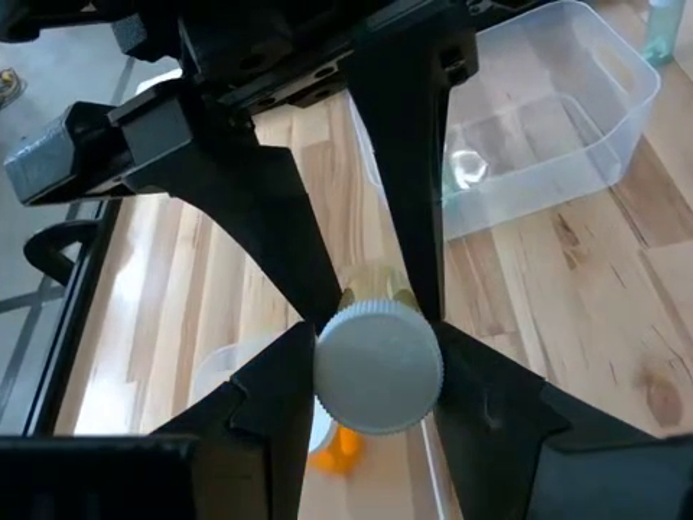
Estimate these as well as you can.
- Let me know whether point column 249, row 191 is farther from the camera than 70 mm.
- yes
- Check whether the distance from the camera to point column 212, row 408 is below 40 mm.
- no
- depth of point column 572, row 347
A rough figure will do.
- 305 mm
- Work out how far point column 641, row 215 is from the camera's viewpoint. A rough figure will do.
- 337 mm
- Which is further into the scene, point column 296, row 35 or point column 9, row 410?
- point column 9, row 410
- From the camera, how far is point column 273, row 312? A rough figure will do.
- 403 mm
- Measure how far point column 273, row 312 and point column 9, row 410 are from each other. A rough figure will do.
- 1770 mm
